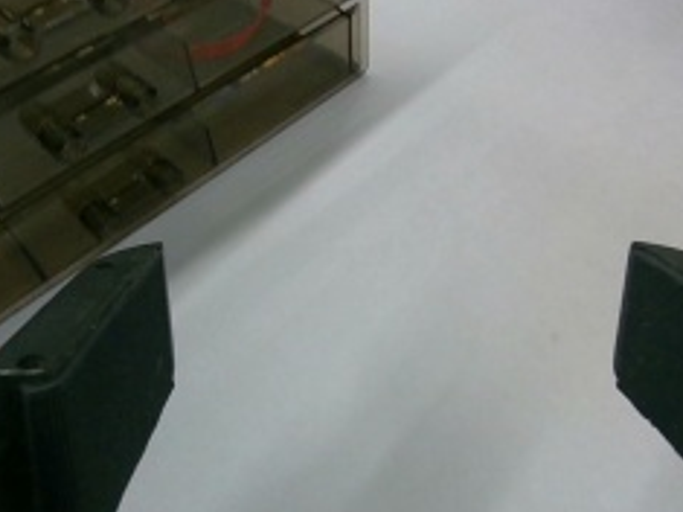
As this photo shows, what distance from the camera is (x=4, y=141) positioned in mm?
168

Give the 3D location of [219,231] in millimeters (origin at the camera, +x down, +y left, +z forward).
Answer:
(-9, 43, 221)

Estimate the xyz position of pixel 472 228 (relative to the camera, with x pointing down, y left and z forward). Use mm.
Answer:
(-10, -45, 217)

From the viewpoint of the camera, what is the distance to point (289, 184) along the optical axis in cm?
23.3

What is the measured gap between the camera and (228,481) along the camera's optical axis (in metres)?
0.168

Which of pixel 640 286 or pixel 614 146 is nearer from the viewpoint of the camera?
pixel 640 286

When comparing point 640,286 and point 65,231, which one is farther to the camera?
point 65,231

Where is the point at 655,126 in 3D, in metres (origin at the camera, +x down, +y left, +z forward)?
(-0.051, -0.123, 0.245)

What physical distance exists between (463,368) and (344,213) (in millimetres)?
70

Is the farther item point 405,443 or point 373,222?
point 373,222

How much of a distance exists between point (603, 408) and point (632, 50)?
6.90 inches

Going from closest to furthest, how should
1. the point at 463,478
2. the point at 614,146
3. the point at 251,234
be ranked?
the point at 463,478
the point at 251,234
the point at 614,146

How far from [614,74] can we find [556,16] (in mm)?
47

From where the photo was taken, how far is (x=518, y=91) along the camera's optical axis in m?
0.261

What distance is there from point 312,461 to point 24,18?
0.432 feet

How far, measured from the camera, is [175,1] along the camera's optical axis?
0.180 metres

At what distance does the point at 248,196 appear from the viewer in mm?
230

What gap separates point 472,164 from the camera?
236 mm

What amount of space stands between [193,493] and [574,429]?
0.104 m

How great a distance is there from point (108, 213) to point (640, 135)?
198 millimetres

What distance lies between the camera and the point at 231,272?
0.210 metres

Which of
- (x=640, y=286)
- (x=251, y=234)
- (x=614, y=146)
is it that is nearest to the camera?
(x=640, y=286)

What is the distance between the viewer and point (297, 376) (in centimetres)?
18.6
